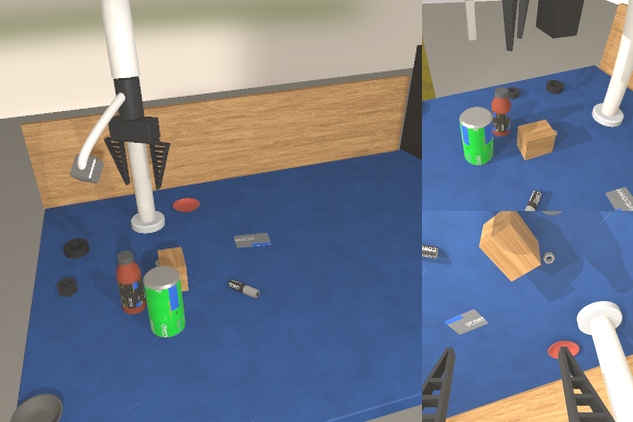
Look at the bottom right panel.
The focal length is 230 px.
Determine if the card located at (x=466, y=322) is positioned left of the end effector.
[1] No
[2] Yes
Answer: 2
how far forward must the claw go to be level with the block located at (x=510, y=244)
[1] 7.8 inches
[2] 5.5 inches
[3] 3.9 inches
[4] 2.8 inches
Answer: 1
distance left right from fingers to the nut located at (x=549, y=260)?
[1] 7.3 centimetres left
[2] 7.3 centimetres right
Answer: 2
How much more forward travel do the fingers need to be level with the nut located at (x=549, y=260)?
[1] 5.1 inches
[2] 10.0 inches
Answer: 2
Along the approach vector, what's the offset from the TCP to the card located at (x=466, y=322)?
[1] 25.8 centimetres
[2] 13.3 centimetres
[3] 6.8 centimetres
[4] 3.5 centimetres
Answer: 1
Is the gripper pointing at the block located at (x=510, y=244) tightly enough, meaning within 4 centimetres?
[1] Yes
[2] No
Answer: 2
